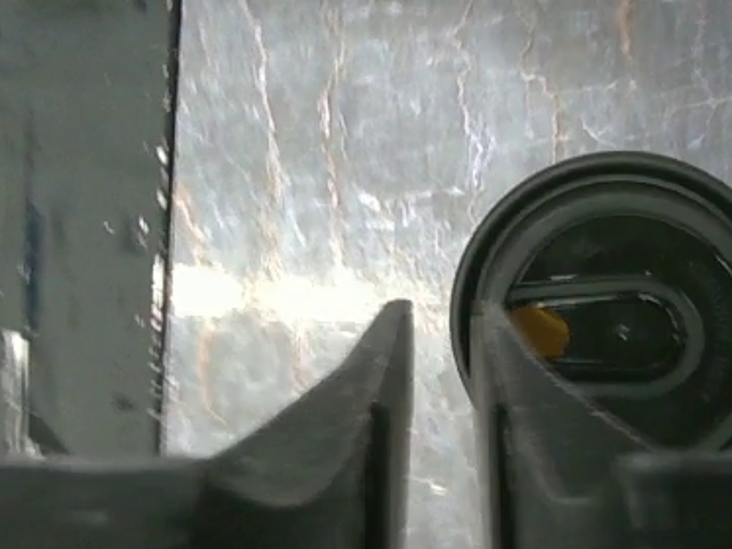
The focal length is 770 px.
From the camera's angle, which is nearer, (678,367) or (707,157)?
(678,367)

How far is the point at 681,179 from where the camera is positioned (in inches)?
7.26

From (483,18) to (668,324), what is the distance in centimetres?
16.4

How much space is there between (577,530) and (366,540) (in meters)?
0.046

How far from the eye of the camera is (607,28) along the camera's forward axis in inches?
11.26

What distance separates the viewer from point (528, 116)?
0.299 m

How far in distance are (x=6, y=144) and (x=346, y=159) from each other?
14.9 centimetres

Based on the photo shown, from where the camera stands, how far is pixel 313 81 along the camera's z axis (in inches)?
12.40

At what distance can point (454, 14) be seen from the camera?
0.976ft

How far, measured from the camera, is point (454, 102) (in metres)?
0.304

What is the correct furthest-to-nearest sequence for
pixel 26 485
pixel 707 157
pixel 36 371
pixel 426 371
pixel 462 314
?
pixel 36 371, pixel 426 371, pixel 707 157, pixel 462 314, pixel 26 485

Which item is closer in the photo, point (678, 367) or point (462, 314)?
point (678, 367)

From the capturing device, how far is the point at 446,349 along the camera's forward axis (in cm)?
32.5

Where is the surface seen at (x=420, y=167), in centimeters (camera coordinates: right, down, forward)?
(2.3, -4.4, 31.2)

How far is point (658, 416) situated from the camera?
182 millimetres

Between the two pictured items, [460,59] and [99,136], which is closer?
[460,59]

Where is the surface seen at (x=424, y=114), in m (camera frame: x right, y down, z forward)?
(0.024, -0.065, 0.308)

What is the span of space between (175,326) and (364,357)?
0.248 m

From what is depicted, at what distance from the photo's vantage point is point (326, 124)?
31.7 cm

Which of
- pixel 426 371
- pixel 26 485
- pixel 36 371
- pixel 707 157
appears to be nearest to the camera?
pixel 26 485

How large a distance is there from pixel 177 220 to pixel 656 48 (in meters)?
0.211

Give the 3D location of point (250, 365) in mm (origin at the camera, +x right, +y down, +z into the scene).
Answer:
(-49, 39, 344)

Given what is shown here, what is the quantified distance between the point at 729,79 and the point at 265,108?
187 mm
